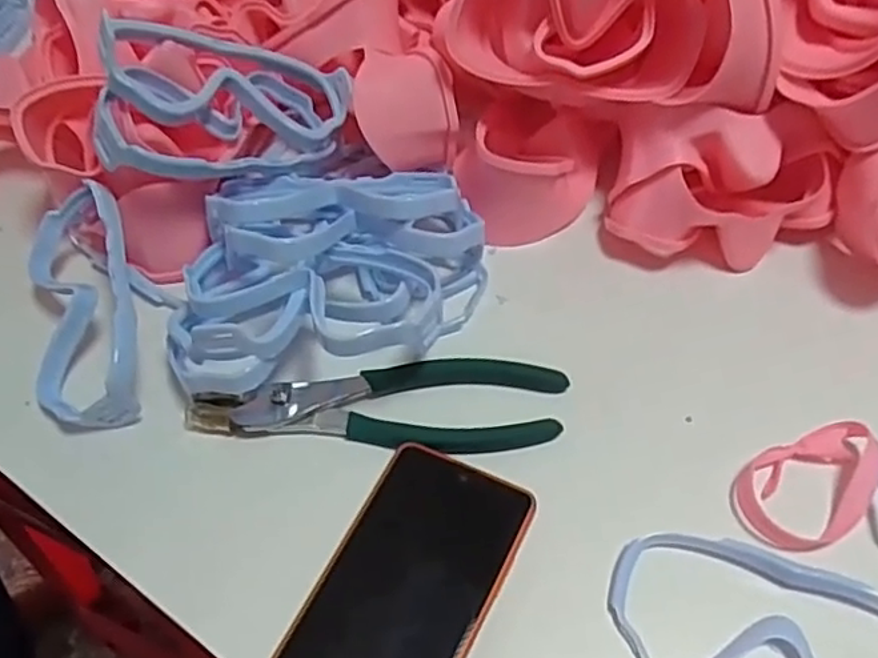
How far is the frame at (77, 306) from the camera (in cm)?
44.0
